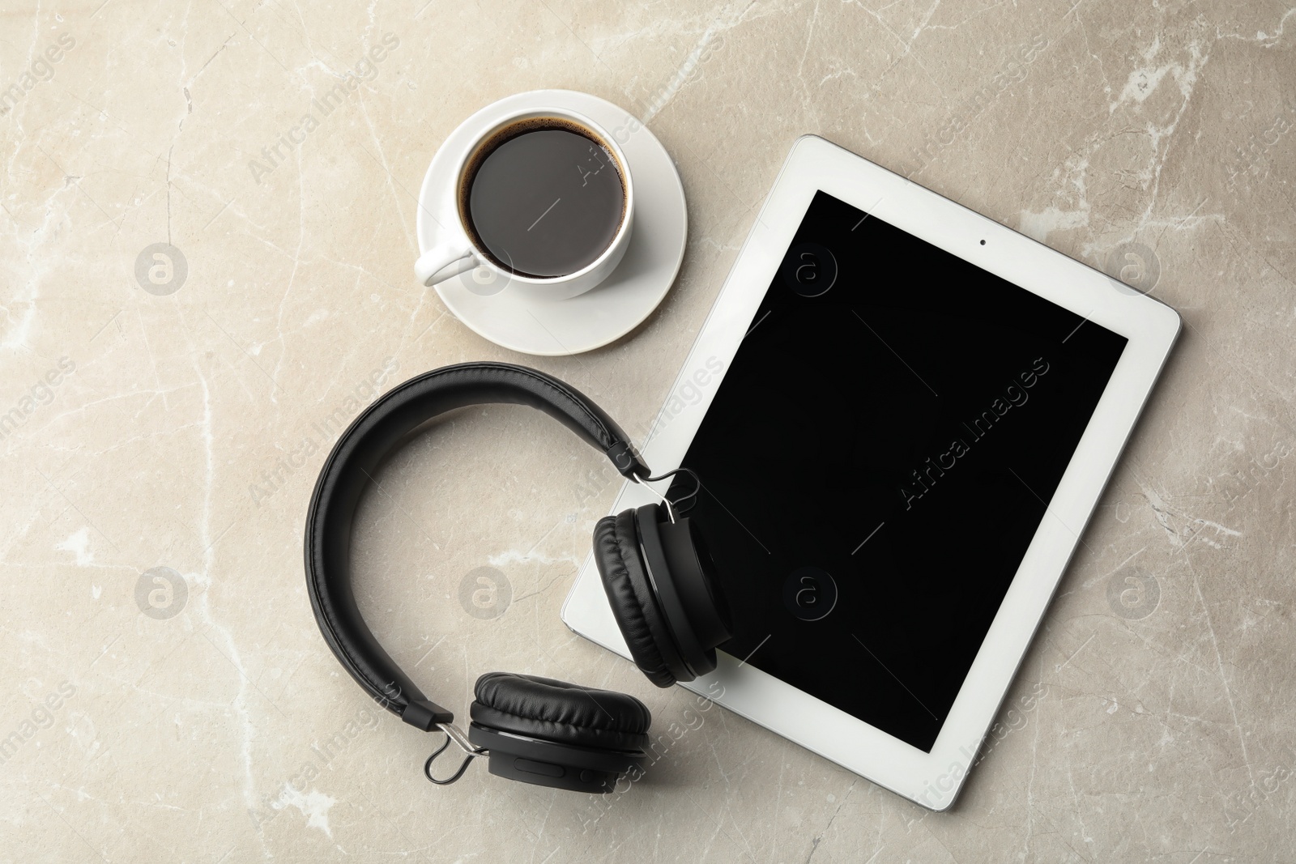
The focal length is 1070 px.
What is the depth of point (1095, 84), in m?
0.51
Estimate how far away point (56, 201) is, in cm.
50.6
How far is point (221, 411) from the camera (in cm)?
49.7
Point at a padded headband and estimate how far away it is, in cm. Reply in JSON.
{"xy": [358, 474], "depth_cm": 45.5}
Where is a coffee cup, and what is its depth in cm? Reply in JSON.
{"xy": [537, 206], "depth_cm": 45.9}
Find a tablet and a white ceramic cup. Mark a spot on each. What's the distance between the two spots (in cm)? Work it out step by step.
Tablet: at (889, 462), depth: about 48.0 cm
White ceramic cup: at (468, 253), depth: about 44.6 cm
Offset in the image plane: about 20.4 cm
Depth offset = 48.0 - 44.6 = 3.4 cm
Straight-line distance = sqrt(offset in the image plane^2 + depth offset^2) = sqrt(20.4^2 + 3.4^2) = 20.7 cm
